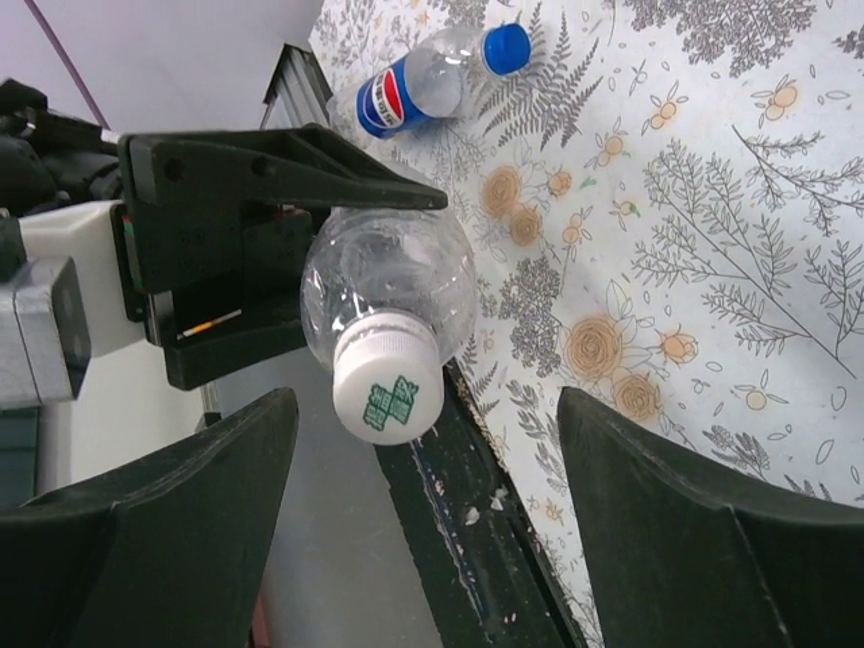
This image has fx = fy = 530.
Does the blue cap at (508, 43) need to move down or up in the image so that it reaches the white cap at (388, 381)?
down
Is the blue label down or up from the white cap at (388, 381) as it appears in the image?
up
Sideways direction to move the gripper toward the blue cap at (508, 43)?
right
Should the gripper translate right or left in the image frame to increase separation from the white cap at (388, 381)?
right
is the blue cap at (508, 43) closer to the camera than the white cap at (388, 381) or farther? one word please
farther
